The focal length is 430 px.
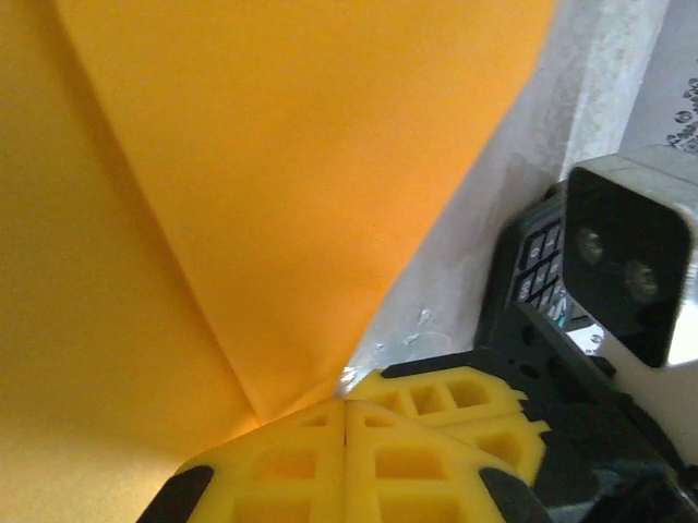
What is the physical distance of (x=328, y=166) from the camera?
8.8 centimetres

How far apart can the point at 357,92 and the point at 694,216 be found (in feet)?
0.23

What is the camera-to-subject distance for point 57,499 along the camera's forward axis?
6.5 centimetres

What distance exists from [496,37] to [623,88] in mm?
301

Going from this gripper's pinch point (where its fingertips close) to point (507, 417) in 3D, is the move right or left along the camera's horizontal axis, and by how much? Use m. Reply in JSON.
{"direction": "right", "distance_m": 0.042}

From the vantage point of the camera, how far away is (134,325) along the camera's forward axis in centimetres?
6.6

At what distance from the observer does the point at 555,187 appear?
255 mm

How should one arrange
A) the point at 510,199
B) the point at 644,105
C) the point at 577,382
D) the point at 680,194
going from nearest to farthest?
the point at 680,194, the point at 577,382, the point at 510,199, the point at 644,105

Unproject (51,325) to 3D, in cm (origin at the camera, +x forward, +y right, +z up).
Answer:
(5.6, -3.9, -0.8)

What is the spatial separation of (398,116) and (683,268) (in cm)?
6.9

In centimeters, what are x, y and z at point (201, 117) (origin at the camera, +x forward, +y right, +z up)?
(6.3, -2.1, 2.2)

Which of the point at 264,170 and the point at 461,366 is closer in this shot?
the point at 264,170

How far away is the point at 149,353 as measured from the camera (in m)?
0.07

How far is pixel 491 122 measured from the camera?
15.3cm

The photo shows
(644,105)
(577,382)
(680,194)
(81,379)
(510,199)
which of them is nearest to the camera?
(81,379)

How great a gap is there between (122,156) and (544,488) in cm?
10.3

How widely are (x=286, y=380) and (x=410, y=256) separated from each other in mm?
58

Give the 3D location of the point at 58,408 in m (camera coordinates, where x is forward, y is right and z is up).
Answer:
(0.061, -0.041, -0.021)

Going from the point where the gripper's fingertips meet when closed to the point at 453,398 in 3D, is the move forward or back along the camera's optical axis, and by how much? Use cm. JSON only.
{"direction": "forward", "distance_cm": 3.0}

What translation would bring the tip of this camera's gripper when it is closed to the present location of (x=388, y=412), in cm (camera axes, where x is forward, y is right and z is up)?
(-1.1, 0.8, 0.6)

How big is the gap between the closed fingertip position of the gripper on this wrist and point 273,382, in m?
0.02

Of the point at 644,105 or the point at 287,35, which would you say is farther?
the point at 644,105

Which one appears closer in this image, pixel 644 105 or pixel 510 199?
pixel 510 199

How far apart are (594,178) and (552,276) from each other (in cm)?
15.2

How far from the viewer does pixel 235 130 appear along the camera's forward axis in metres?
0.07

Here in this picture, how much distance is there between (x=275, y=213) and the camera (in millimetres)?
80

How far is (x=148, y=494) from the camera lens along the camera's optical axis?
0.262 feet
